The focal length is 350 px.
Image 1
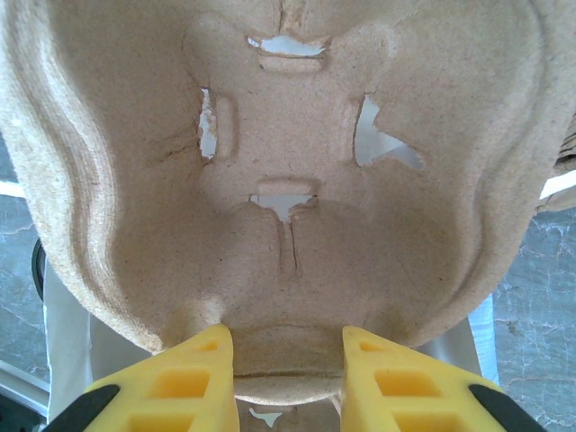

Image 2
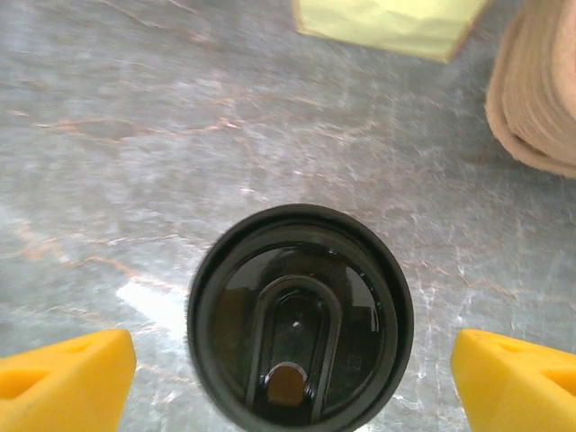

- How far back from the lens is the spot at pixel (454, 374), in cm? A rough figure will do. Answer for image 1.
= 7
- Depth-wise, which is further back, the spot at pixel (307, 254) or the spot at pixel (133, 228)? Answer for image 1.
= spot at pixel (307, 254)
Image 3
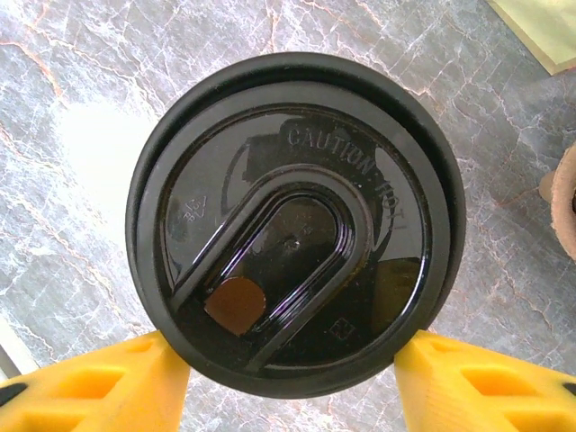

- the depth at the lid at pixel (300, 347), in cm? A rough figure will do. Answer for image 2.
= 12
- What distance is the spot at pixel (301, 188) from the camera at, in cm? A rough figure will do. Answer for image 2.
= 25
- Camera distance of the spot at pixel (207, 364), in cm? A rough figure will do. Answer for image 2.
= 13
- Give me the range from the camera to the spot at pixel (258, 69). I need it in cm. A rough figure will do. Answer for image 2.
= 26
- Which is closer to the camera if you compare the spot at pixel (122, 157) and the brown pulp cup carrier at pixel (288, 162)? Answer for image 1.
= spot at pixel (122, 157)
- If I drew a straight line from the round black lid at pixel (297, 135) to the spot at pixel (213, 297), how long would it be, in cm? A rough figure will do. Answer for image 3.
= 4
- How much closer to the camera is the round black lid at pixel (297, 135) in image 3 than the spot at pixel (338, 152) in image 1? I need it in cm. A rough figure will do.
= 3
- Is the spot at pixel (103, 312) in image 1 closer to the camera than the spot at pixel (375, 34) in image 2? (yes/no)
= Yes
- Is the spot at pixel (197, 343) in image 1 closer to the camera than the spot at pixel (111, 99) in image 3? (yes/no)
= Yes
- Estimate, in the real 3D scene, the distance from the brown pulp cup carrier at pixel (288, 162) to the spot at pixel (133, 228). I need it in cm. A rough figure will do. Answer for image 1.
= 5
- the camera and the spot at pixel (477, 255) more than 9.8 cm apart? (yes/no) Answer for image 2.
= Yes
